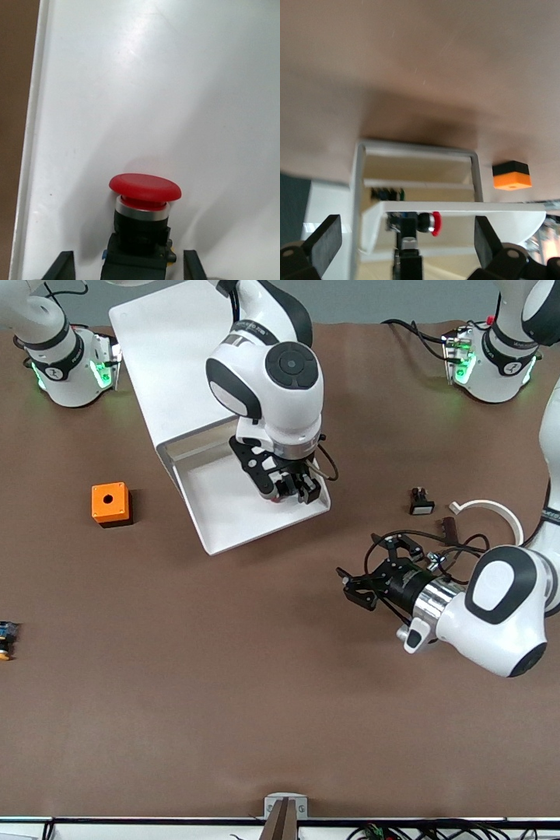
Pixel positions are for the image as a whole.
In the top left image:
- the button at [138, 233] sideways correction (cm): right 0.7
